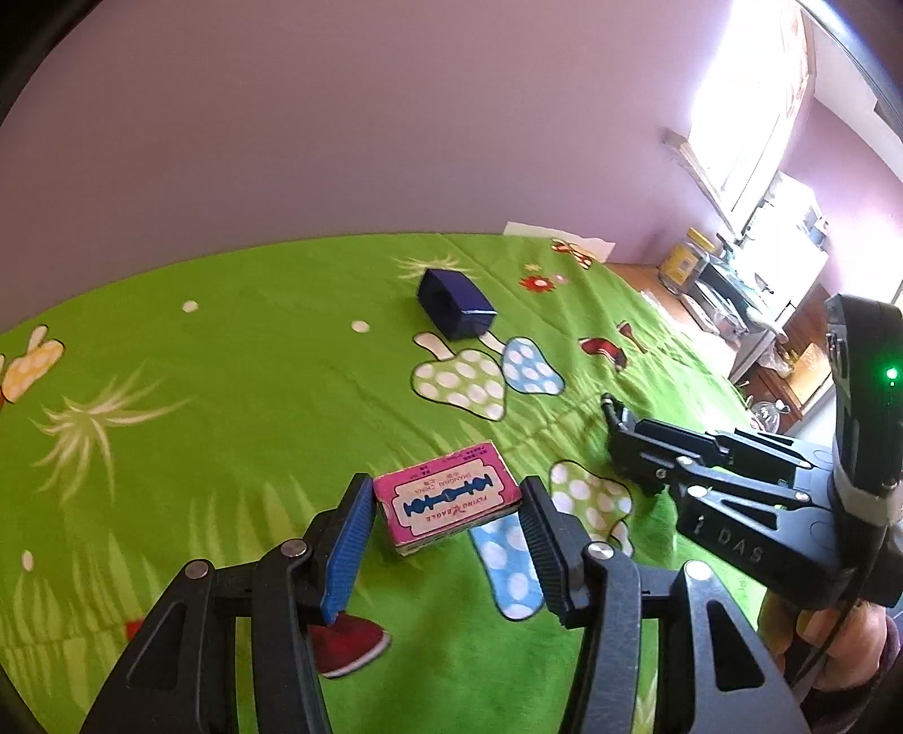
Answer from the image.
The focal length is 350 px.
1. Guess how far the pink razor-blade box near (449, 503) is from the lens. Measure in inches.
around 4.4 in
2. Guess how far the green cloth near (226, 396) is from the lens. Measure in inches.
around 5.5 in
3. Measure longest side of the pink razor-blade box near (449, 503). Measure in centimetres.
around 4.5 cm
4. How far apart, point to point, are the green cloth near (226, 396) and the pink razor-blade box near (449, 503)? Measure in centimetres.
around 11.3 cm
